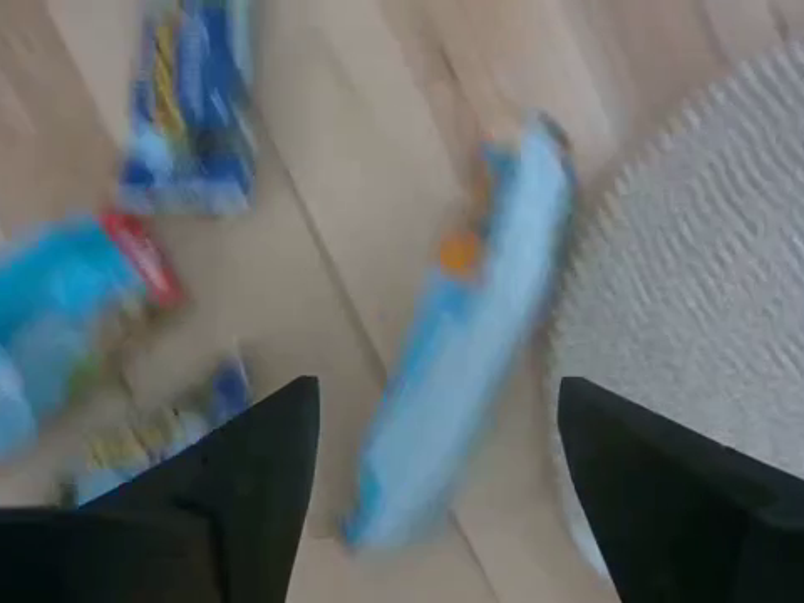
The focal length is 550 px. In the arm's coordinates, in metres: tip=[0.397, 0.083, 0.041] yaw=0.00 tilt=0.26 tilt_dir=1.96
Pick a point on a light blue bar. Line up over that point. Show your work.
Light blue bar: at (463, 335)
Spot straight below the gripper: (442, 370)
Gap right in the picture ≈ 0.005 m
Gap up in the picture ≈ 0.009 m
Picture right, in the arm's axes = (cos(yaw), sin(yaw)) = (cos(0.00), sin(0.00)) = (1.000, 0.000)
Picture up, in the arm's axes = (-sin(yaw), cos(yaw)) = (0.000, 1.000)
Move = gap right × picture right + gap up × picture up = 0.005 × (1.000, 0.000) + 0.009 × (0.000, 1.000) = (0.005, 0.009) m
Goal = tip + move = (0.397, 0.083) + (0.005, 0.009) = (0.402, 0.092) m
Distance to move = √(0.005² + 0.009²) = 0.010 m
Already lined up (within 0.02 m)? 0.010 < 0.02, so yes
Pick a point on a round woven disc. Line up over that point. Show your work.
Round woven disc: at (757, 252)
Spot straight below the gripper: (442, 370)
Gap right in the picture ≈ 0.080 m
Gap up in the picture ≈ 0.030 m
Picture right, in the arm's axes = (cos(yaw), sin(yaw)) = (cos(0.00), sin(0.00)) = (1.000, 0.000)
Picture up, in the arm's axes = (-sin(yaw), cos(yaw)) = (0.000, 1.000)
Move = gap right × picture right + gap up × picture up = 0.080 × (1.000, 0.000) + 0.030 × (0.000, 1.000) = (0.080, 0.030) m
Goal = tip + move = (0.397, 0.083) + (0.080, 0.030) = (0.477, 0.113) m
Distance to move = √(0.080² + 0.030²) = 0.085 m
Already lined up (within 0.02 m)? 0.085 ≥ 0.02, so no
